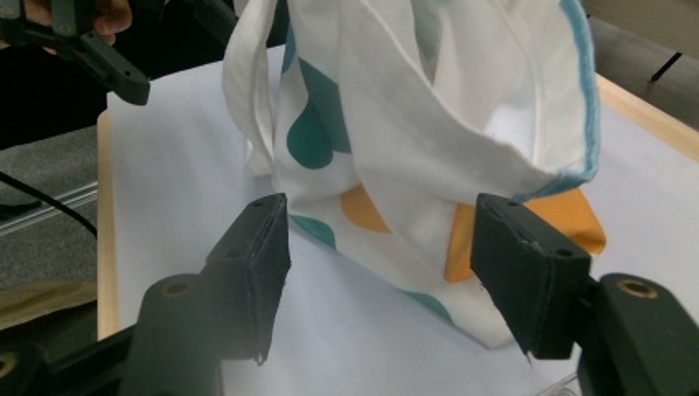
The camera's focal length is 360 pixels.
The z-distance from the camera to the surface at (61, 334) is 359 millimeters.
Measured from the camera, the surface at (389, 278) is 263 millimeters away.
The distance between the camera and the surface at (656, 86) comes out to 1418 millimeters.
